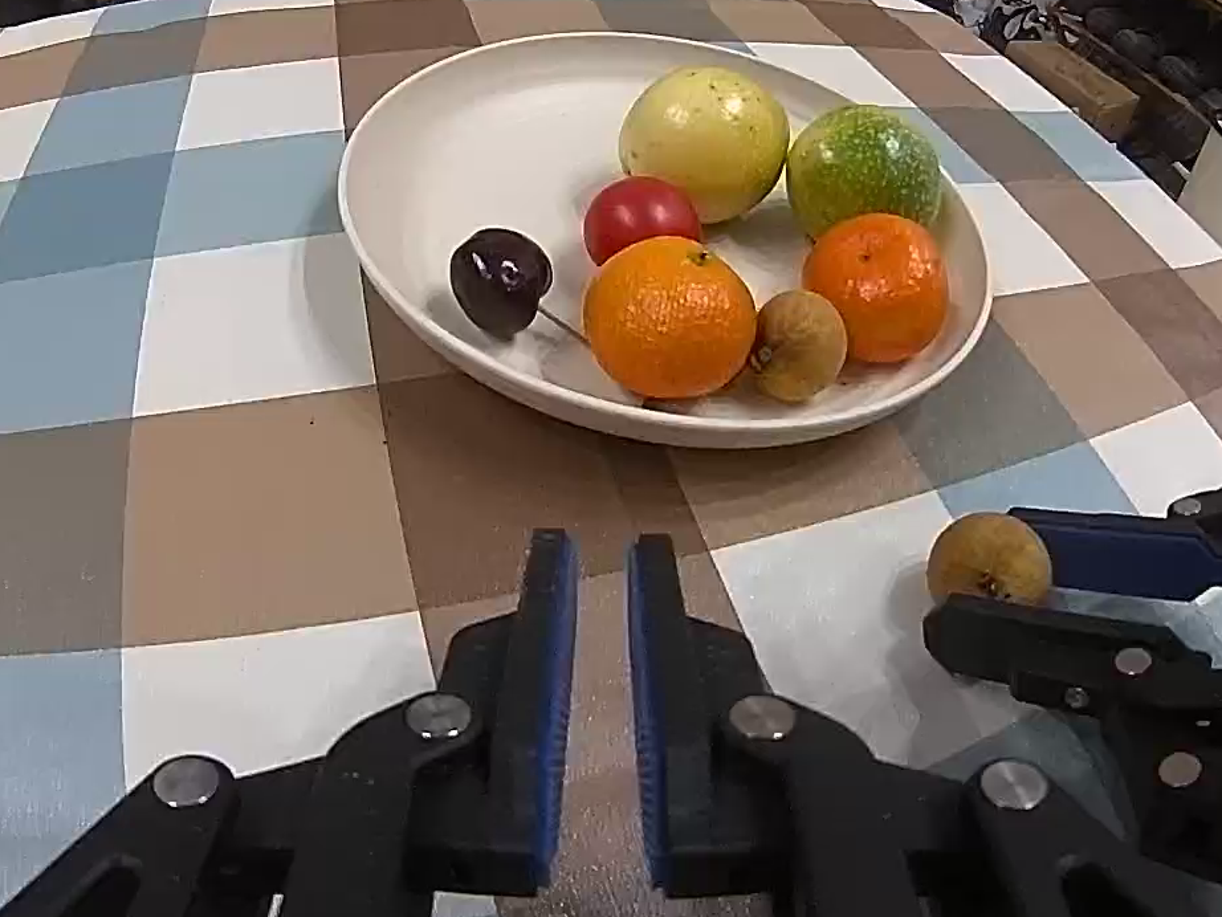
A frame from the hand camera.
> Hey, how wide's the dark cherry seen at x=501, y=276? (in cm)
2.8 centimeters or so.
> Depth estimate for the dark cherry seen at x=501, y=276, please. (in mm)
225 millimeters.
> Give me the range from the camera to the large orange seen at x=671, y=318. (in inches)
7.9 inches from the camera.
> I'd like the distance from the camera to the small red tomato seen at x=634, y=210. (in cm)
Depth: 24.2 centimeters.
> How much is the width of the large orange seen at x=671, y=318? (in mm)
That'd be about 43 millimeters.
